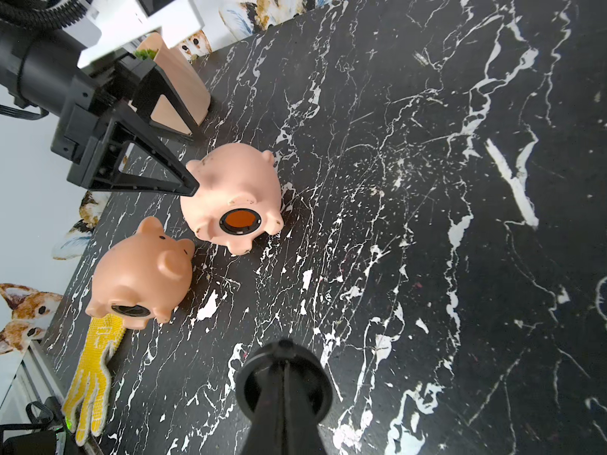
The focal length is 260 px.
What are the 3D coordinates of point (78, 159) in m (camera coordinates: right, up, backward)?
(-0.162, 0.046, -0.172)

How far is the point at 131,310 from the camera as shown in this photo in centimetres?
30.4

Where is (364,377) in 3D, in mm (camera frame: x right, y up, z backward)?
(50, -117, -216)

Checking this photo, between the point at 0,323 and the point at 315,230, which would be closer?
the point at 315,230

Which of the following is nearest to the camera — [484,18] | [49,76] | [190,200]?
[49,76]

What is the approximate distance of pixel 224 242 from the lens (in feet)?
0.93

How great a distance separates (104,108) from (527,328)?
0.33m

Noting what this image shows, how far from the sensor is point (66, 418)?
1.200ft

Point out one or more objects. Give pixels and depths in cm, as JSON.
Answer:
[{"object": "yellow glove", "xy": [94, 374], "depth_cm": 37.3}]

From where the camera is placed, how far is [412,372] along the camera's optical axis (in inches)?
7.97

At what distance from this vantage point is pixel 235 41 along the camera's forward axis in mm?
581

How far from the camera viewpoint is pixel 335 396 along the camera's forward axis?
0.22m

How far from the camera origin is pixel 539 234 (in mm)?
199

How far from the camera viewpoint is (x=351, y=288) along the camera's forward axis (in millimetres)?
246

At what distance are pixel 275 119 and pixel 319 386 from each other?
372mm

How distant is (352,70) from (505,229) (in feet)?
0.85

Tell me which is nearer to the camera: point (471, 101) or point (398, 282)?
point (398, 282)

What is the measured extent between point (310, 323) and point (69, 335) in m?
0.53
